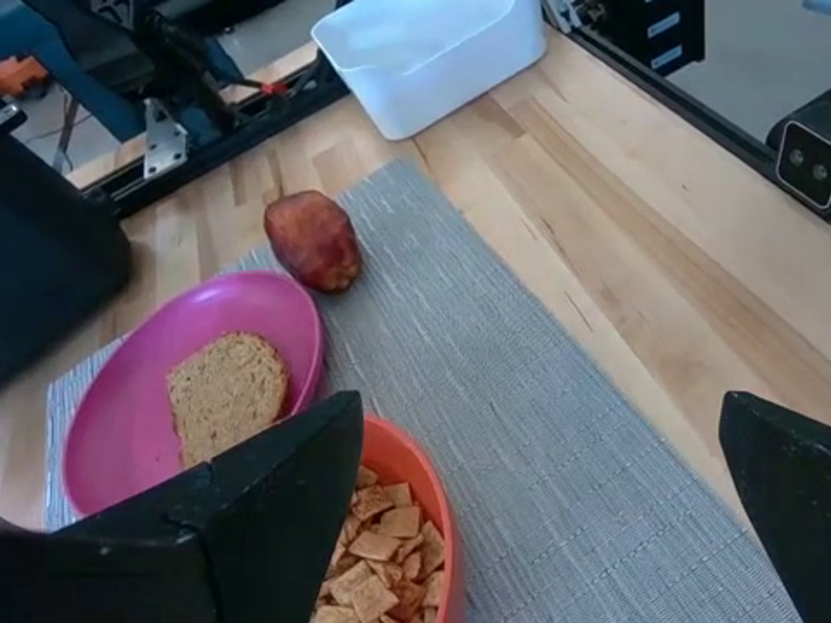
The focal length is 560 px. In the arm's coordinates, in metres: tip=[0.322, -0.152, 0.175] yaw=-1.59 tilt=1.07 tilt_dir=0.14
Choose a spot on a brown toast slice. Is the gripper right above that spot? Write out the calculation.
Brown toast slice: pixel (229, 383)
Going straight down, the gripper lands at: (636, 614)
Error right in the image ≈ -0.242 m
Error up in the image ≈ 0.149 m
Image right, in the arm's axes = (cos(yaw), sin(yaw)) = (cos(-1.59), sin(-1.59)) = (-0.019, -1.000)
Image up, in the arm's axes = (-sin(yaw), cos(yaw)) = (1.000, -0.019)
Move = error right · image right + error up · image up = -0.242 · (-0.019, -1.000) + 0.149 · (1.000, -0.019) = (0.154, 0.239) m
Target = tip + move = (0.322, -0.152) + (0.154, 0.239) = (0.476, 0.087) m
Length of the move = √(0.154² + 0.239²) = 0.284 m
Lined up (within 0.02 m)? 0.284 ≥ 0.02, so no
